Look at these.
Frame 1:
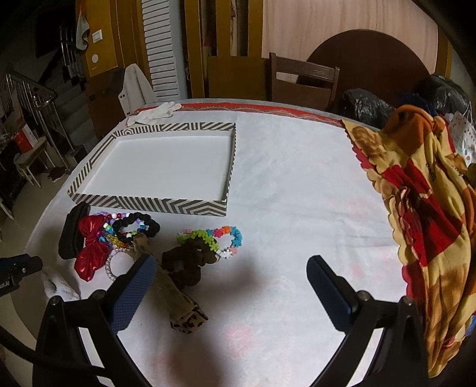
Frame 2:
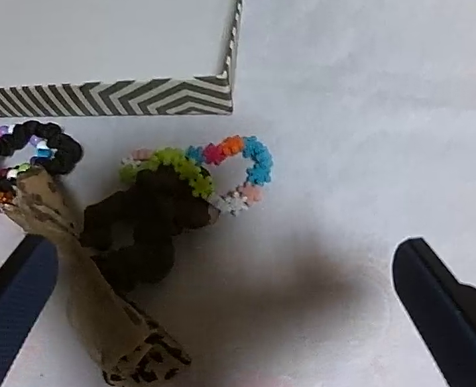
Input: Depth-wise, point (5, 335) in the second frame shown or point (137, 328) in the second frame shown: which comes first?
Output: Point (5, 335) in the second frame shown
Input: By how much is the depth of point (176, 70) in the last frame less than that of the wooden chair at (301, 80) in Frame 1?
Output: 64.0 cm
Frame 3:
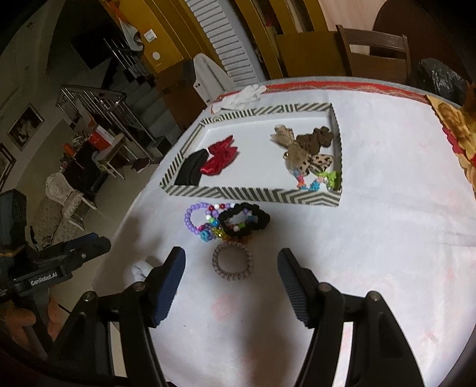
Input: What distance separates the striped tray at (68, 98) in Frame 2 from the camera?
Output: 23.9 cm
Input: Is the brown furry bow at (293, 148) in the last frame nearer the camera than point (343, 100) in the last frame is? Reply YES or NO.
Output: YES
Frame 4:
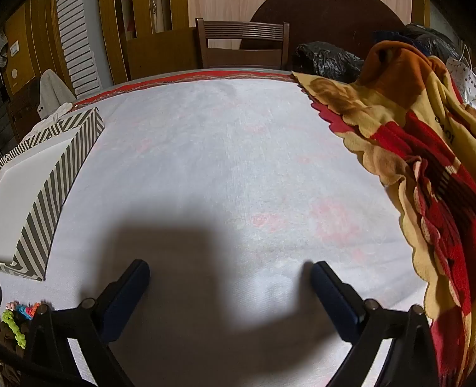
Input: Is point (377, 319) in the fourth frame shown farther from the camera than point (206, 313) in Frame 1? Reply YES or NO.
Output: NO
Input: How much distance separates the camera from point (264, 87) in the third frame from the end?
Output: 25.4 cm
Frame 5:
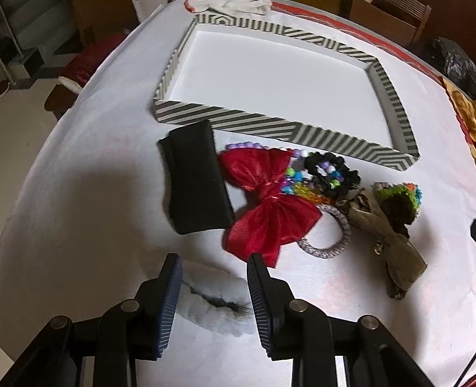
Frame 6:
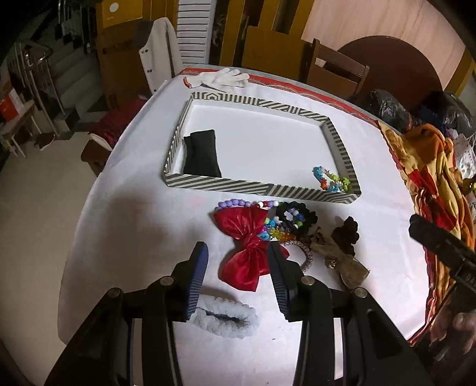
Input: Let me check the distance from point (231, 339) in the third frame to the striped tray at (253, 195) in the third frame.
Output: 20.2 cm
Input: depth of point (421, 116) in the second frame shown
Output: 23.1 cm
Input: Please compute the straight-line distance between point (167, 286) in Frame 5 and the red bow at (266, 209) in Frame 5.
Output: 13.5 cm
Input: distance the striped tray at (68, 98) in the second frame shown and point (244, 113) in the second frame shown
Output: 11.3 cm
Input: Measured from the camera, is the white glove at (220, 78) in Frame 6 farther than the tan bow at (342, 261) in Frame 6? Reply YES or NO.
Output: YES
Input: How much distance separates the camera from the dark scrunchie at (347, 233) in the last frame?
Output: 25.6 cm
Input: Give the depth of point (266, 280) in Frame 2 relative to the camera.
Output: 20.4 cm
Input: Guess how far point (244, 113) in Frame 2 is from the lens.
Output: 24.7 cm
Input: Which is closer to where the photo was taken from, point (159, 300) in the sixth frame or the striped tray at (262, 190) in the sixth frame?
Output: Point (159, 300) in the sixth frame
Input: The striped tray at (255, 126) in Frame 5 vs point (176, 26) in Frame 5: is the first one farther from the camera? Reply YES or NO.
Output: NO
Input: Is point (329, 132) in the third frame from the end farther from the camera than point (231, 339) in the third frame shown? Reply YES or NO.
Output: YES
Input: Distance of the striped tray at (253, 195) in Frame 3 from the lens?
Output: 26.5 cm
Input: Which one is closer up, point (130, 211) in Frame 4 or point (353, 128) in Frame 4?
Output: Point (130, 211) in Frame 4
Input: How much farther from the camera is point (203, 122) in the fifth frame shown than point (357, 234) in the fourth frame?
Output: 10.1 cm
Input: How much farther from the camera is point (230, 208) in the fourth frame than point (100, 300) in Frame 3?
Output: 7.7 cm
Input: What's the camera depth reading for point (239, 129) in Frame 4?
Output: 21.3 cm
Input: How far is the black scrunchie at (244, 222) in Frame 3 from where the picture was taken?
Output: 26.8 cm
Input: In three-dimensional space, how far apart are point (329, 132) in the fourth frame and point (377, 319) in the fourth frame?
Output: 23.0 cm
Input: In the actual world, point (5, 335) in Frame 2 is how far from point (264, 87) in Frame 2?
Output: 21.4 cm
